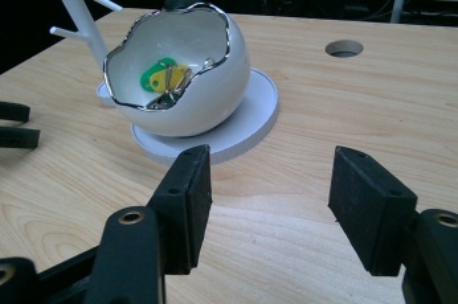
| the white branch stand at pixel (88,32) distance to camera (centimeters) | 33 |
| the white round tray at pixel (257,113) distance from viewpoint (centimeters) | 30 |
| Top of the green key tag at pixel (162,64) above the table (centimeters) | 6 |
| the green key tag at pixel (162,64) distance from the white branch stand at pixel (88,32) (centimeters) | 10 |
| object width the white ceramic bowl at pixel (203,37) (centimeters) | 12 |
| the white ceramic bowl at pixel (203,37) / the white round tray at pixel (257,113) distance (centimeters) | 10 |
